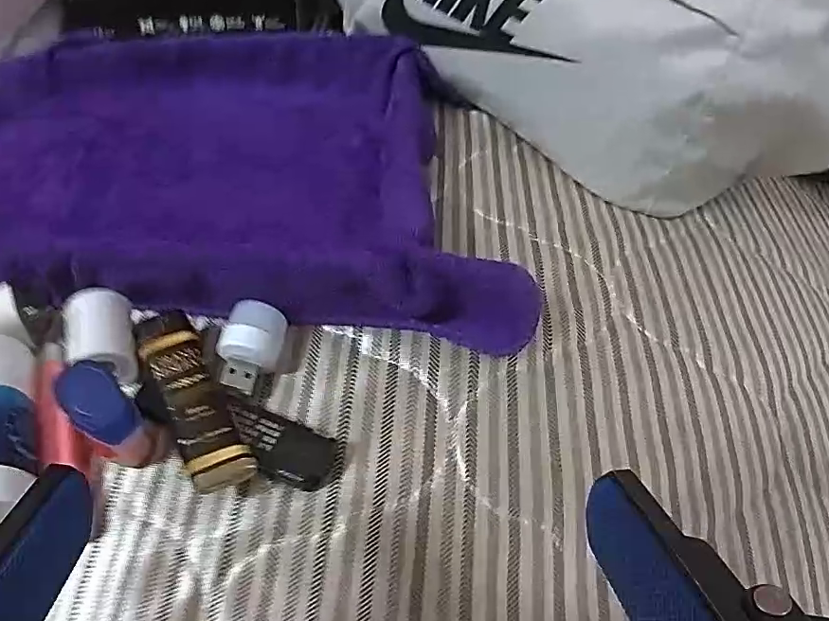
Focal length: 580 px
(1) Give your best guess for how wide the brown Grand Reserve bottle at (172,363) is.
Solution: 0.8 inches
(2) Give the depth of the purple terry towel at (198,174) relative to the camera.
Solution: 12.1 inches
